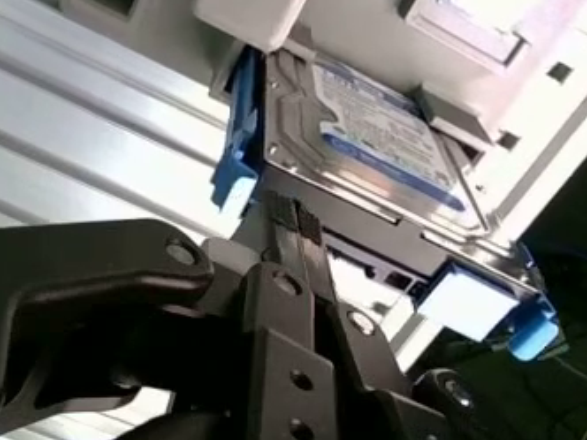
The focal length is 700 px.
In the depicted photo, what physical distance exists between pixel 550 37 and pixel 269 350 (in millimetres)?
295

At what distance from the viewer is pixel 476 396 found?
123 millimetres

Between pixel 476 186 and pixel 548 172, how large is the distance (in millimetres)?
115

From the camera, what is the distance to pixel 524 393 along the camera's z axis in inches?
60.36

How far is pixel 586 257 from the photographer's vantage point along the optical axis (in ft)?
4.443

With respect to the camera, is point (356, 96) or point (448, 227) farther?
point (356, 96)

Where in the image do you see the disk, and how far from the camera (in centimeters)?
[377, 147], 26.2 centimeters

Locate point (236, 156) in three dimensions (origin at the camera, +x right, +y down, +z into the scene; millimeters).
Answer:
(-17, -18, 208)

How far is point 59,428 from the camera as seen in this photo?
1.524 feet

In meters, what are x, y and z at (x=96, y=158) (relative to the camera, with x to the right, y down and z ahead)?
(-0.106, -0.033, 0.372)

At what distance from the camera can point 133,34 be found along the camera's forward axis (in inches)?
13.37

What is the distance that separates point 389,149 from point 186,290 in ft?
0.548

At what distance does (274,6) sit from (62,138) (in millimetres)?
206

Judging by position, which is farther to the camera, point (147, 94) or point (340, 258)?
point (147, 94)

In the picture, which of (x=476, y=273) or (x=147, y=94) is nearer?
(x=476, y=273)

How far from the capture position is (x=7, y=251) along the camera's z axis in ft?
0.295

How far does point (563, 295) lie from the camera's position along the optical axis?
1413 mm

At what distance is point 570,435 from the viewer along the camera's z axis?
5.230ft
